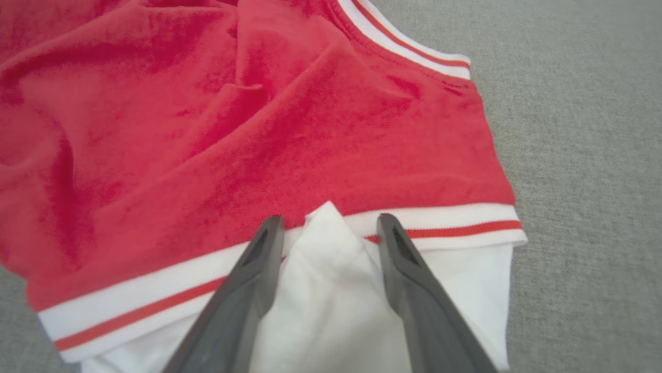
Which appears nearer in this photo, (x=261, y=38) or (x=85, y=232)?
(x=85, y=232)

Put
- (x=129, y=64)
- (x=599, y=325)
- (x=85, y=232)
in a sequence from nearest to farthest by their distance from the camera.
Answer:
1. (x=599, y=325)
2. (x=85, y=232)
3. (x=129, y=64)

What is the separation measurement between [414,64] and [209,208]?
0.399 ft

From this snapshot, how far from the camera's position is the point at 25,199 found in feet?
0.377

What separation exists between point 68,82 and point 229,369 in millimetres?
170

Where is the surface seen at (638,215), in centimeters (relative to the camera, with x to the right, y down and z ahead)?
(12.2, 1.1, 11.1)

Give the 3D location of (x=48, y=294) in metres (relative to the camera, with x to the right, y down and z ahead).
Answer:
(-0.095, 0.036, 0.098)

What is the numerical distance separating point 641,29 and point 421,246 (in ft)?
0.815

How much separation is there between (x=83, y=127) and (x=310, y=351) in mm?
141

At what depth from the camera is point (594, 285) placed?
0.316 ft

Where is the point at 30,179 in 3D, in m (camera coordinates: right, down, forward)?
(-0.120, -0.003, 0.120)

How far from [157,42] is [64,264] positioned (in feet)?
0.383

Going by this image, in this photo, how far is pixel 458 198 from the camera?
0.115m

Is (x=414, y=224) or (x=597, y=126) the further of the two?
(x=597, y=126)

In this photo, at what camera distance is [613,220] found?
0.110m

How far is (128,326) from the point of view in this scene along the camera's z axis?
0.310 feet

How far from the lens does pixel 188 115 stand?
0.147 m

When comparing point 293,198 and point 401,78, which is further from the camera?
point 401,78

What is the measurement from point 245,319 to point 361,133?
91mm

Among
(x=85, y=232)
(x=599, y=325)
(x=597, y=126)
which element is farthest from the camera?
(x=597, y=126)

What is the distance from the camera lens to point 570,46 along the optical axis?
7.37 inches

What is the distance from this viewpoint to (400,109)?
0.466ft

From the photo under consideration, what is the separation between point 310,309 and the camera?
90 mm
